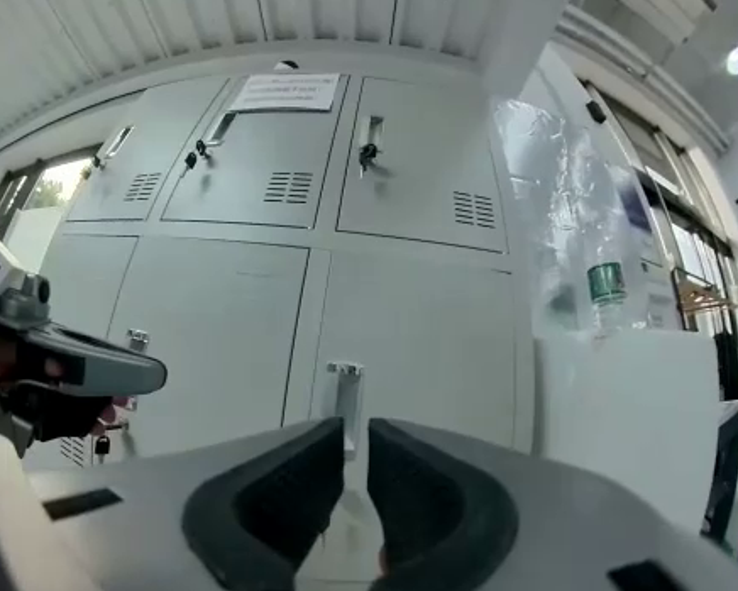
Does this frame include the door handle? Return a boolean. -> True
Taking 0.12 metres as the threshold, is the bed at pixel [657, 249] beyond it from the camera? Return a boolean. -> Not in the image
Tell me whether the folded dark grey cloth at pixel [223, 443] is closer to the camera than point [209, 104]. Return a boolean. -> Not visible
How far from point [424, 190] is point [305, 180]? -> ~0.181 metres
